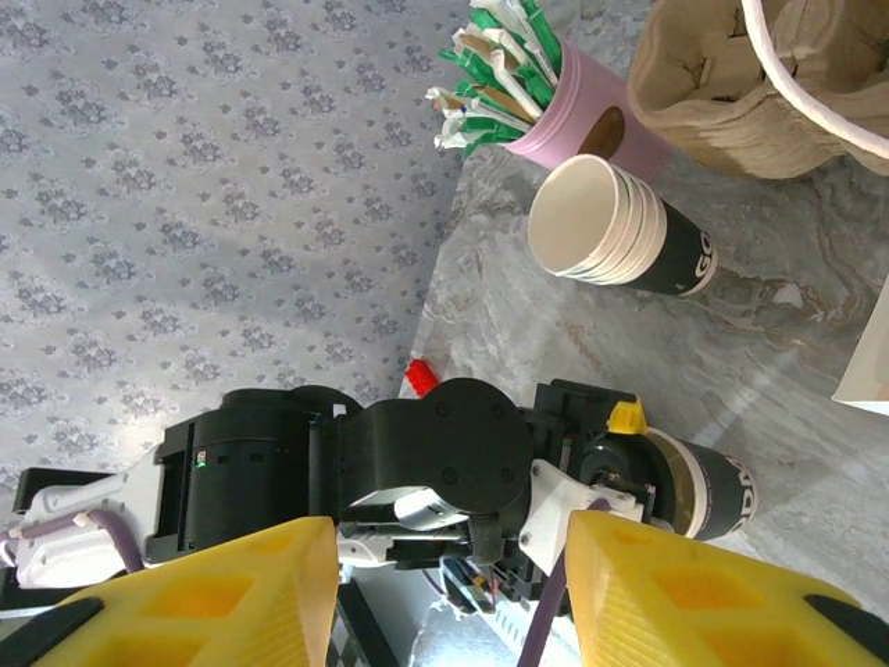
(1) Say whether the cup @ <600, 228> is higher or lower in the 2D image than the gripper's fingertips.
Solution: higher
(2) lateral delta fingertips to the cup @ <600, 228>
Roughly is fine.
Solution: right by 4 inches
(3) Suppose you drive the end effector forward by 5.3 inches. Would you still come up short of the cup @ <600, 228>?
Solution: yes
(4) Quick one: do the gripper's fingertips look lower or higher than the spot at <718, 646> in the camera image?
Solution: higher
